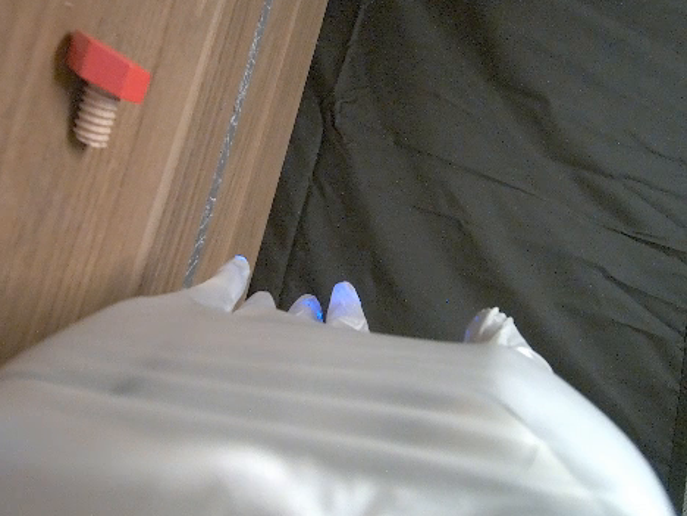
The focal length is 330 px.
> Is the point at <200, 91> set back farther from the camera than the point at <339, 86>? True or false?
false
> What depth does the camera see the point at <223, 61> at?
about 24.4 cm
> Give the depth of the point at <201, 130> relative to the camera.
about 23.5 cm
